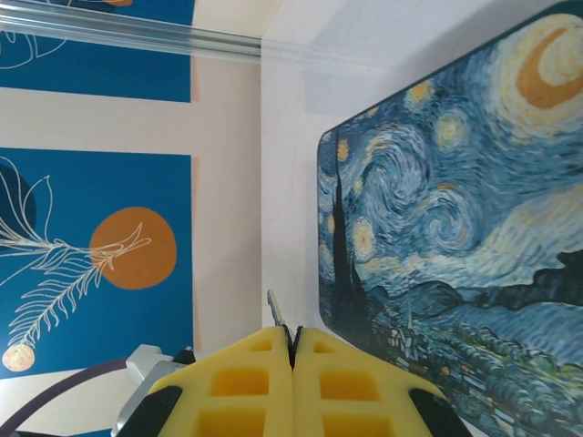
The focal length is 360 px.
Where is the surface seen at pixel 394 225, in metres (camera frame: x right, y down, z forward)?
(0.048, 0.003, 0.162)

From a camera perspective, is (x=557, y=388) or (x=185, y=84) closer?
(x=557, y=388)

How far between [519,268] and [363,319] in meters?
0.10

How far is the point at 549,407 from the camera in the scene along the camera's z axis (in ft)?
0.32

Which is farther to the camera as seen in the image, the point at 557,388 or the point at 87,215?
the point at 87,215

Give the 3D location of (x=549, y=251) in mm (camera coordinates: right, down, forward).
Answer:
(70, 9, 96)

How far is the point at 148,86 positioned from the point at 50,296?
0.44 metres

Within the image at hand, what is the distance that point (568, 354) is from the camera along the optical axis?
0.09m

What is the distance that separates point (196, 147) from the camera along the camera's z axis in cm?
73.9

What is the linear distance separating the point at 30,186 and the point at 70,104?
0.17 meters

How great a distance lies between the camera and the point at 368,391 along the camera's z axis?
68mm

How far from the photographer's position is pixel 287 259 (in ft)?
1.81

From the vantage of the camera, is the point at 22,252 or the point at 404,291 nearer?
the point at 404,291

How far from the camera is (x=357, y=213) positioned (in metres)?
0.19

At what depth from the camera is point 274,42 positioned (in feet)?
2.00

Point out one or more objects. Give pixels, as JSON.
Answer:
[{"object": "key", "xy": [273, 310]}]

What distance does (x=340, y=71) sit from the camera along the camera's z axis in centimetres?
37.4

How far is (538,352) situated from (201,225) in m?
0.69
